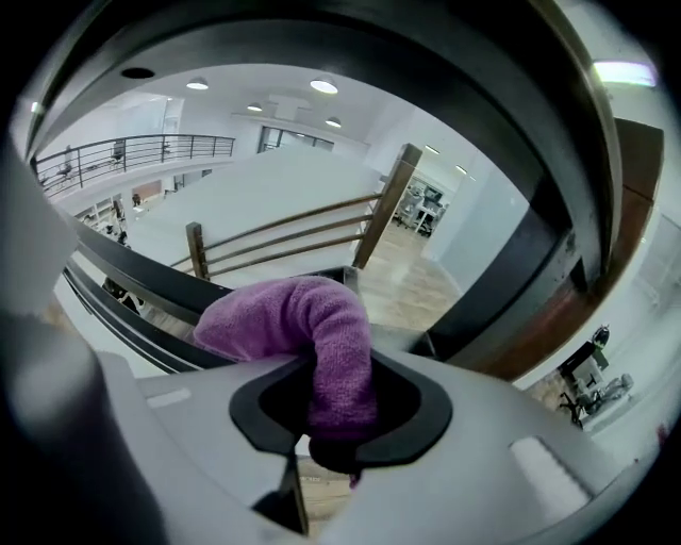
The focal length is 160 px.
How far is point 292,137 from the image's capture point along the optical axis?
225.64 inches

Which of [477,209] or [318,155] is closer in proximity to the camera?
[318,155]

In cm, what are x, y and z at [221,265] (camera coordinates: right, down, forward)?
(-160.1, -1.9, 179.7)

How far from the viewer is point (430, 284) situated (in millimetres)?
2055

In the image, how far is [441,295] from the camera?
6.286ft

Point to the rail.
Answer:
(426,96)

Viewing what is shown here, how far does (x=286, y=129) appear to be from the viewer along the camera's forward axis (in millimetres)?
5260

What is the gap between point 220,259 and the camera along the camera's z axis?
1.722 meters

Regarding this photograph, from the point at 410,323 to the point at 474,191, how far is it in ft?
8.423

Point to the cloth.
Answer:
(302,326)

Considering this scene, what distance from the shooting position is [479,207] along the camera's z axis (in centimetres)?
215.2

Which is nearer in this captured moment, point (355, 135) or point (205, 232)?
point (205, 232)

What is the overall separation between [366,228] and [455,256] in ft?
6.715

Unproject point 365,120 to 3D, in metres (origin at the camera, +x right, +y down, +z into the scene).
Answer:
(0.779, -5.403, 4.669)

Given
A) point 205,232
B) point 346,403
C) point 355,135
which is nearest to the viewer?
point 346,403

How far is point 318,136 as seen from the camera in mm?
5484

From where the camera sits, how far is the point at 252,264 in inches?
68.83

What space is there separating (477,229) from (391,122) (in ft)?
8.925

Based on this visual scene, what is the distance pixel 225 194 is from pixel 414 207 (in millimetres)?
4297
